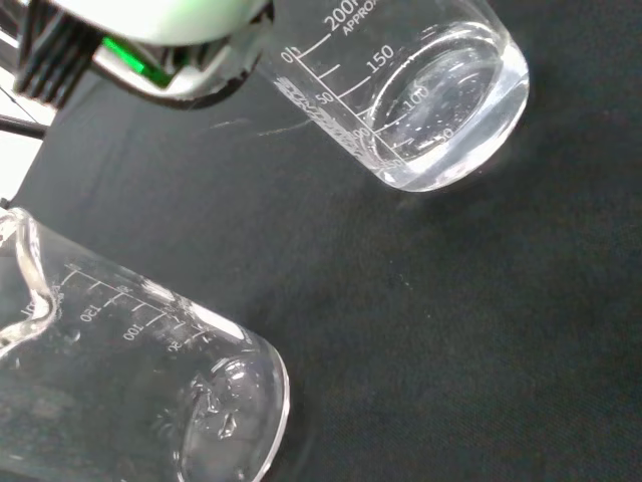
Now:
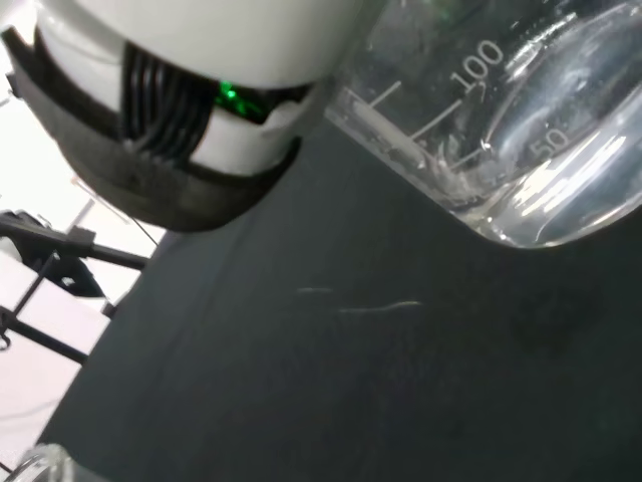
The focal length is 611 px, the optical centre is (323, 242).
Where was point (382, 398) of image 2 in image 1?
[300, 194]
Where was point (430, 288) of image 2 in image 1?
hidden
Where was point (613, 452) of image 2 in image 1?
[484, 189]
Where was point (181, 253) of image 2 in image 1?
[86, 114]
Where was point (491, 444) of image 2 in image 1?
[391, 206]
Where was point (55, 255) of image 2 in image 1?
out of view
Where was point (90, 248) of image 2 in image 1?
out of view
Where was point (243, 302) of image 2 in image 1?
[160, 146]
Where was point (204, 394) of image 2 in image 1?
[131, 229]
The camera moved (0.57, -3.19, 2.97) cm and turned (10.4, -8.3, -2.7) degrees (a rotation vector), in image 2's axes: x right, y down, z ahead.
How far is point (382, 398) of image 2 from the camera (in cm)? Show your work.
Same point in image 1: (300, 194)
Lens distortion: small
Without the rotation = (300, 194) rotated by (-10.4, 8.3, 2.7) degrees = (389, 306)
Disparity in y = 306 − 398 = -92 px
Pixels from centre = 306 − 242 = 64 px
Depth = (focal length × move down − pixels from centre × move ahead) ÷ disparity = (611 × (-3.19) − 64 × 2.97) ÷ (-92) = (-1949.09 − 190.08) ÷ (-92) = -2139.17 ÷ (-92) = 23.3 cm
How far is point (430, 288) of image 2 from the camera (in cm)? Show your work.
Same point in image 1: hidden, so can't triangulate
Depth by eye ≈ 26.1 cm
